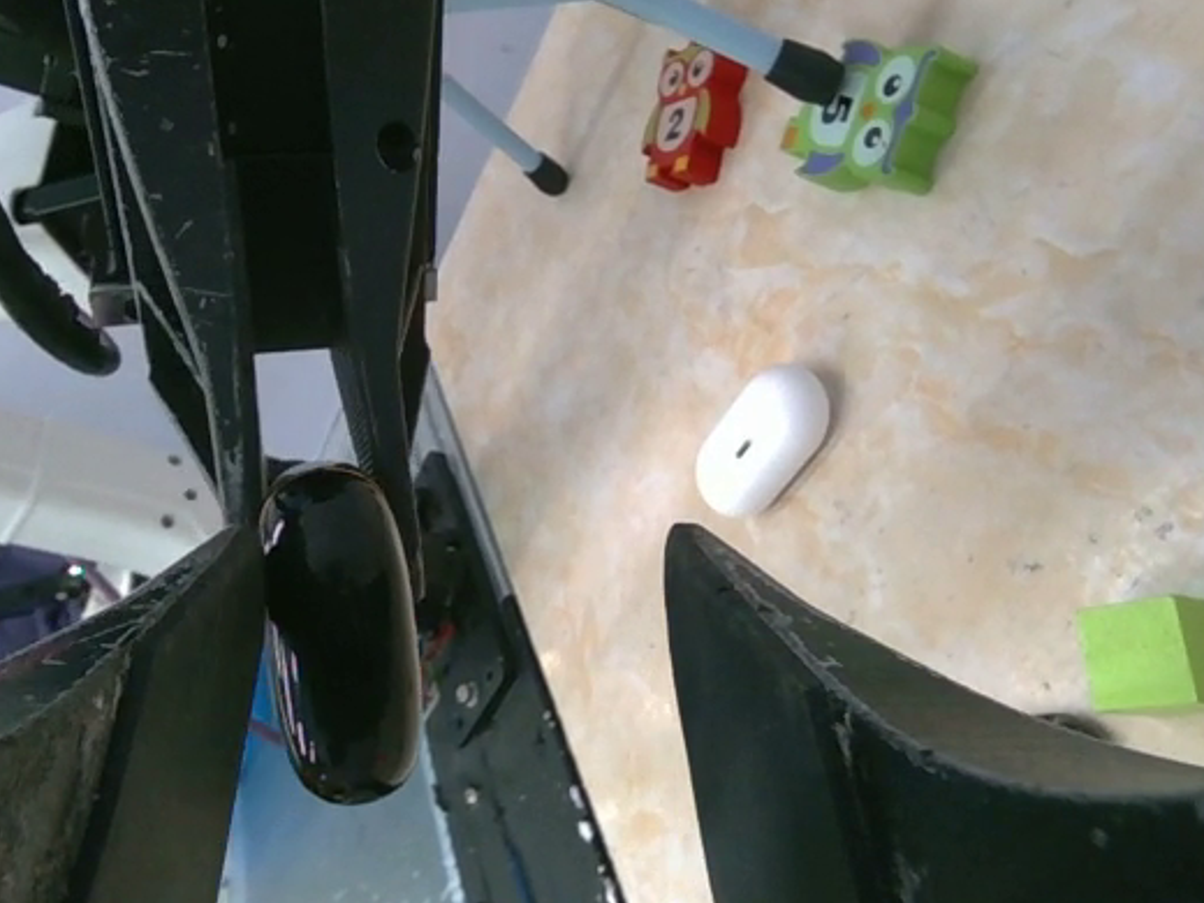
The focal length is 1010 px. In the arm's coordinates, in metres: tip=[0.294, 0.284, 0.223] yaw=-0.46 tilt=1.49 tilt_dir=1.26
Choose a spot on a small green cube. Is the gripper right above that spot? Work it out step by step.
Small green cube: pixel (1158, 642)
Going straight down, the gripper lands at: (1173, 694)
Offset right in the image ≈ 0.001 m
Offset up in the image ≈ 0.012 m
Image right, in the arm's axes = (cos(yaw), sin(yaw)) = (cos(-0.46), sin(-0.46)) = (0.896, -0.444)
Image up, in the arm's axes = (-sin(yaw), cos(yaw)) = (0.444, 0.896)
Move = offset right × image right + offset up × image up = 0.001 × (0.896, -0.444) + 0.012 × (0.444, 0.896) = (0.006, 0.010) m
Goal = tip + move = (0.294, 0.284) + (0.006, 0.010) = (0.300, 0.294) m
Distance to move = √(0.006² + 0.010²) = 0.012 m
Lined up (within 0.02 m)? 0.012 < 0.02, so yes
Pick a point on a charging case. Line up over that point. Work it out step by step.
Charging case: pixel (769, 434)
Going straight down, the gripper lands at: (1173, 694)
Offset right in the image ≈ -0.111 m
Offset up in the image ≈ 0.121 m
Image right, in the arm's axes = (cos(yaw), sin(yaw)) = (cos(-0.46), sin(-0.46)) = (0.896, -0.444)
Image up, in the arm's axes = (-sin(yaw), cos(yaw)) = (0.444, 0.896)
Move = offset right × image right + offset up × image up = -0.111 × (0.896, -0.444) + 0.121 × (0.444, 0.896) = (-0.046, 0.158) m
Goal = tip + move = (0.294, 0.284) + (-0.046, 0.158) = (0.248, 0.442) m
Distance to move = √((-0.046)² + 0.158²) = 0.165 m
Already lined up (within 0.02 m)? 0.165 ≥ 0.02, so no
